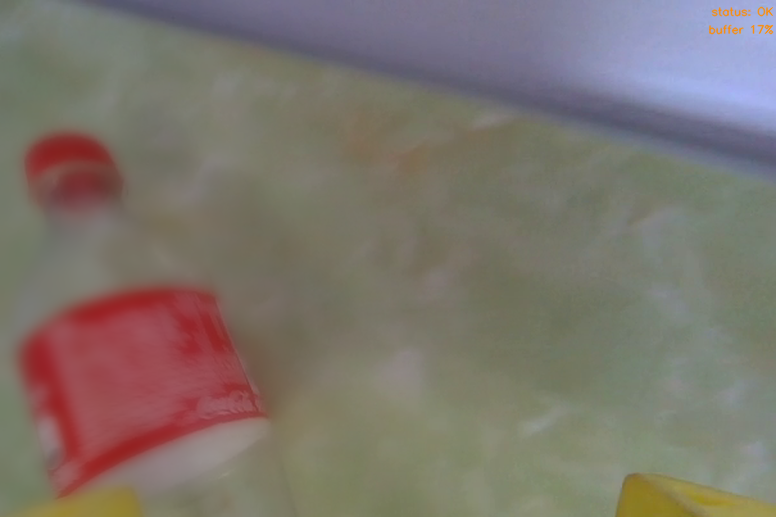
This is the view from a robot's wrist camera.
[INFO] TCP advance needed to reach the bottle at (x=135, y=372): 4.6 centimeters
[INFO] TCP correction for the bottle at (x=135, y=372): 6.5 centimeters left / 0.0 centimeters up
